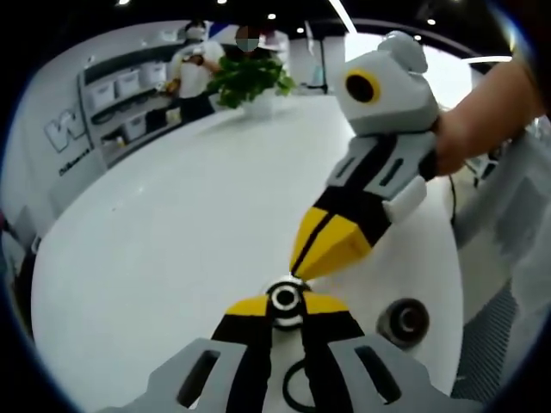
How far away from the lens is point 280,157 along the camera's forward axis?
0.351m

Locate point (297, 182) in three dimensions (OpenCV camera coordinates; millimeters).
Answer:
(23, -43, 271)

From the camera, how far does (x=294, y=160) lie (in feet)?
1.099

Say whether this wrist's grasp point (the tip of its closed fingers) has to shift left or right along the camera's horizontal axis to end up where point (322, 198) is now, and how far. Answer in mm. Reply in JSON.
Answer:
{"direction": "right", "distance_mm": 27}

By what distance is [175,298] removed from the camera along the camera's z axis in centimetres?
14.0

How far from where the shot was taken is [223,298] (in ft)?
0.464

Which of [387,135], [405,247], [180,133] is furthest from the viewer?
[180,133]

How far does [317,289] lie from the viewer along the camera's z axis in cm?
14.3

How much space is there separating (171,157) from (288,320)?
536mm

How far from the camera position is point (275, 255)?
17.6cm

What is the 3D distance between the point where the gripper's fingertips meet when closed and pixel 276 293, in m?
0.008

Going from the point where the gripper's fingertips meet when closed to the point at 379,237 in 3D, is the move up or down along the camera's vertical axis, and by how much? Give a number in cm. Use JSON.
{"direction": "up", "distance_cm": 4.3}

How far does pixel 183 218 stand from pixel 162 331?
0.157 metres

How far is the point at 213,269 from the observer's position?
6.53 inches

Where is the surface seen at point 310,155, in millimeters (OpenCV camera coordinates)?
(56, -110, 346)

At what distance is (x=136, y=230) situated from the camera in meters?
0.222

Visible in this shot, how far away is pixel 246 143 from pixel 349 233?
42.1 centimetres

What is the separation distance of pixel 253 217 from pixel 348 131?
0.416m

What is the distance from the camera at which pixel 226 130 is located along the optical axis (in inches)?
23.63

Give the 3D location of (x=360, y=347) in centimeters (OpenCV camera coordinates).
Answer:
(3.0, 5.3, 5.2)

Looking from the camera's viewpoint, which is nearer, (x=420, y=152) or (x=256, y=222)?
(x=420, y=152)

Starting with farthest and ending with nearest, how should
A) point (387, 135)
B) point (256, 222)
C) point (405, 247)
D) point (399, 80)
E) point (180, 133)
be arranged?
point (180, 133)
point (256, 222)
point (405, 247)
point (387, 135)
point (399, 80)

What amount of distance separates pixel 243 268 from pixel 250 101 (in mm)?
679

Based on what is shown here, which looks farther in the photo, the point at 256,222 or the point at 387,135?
the point at 256,222

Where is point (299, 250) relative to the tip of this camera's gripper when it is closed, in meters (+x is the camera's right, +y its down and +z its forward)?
(0.008, -0.033, 0.002)

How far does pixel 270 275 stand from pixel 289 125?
52.1cm

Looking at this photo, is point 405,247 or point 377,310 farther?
point 405,247
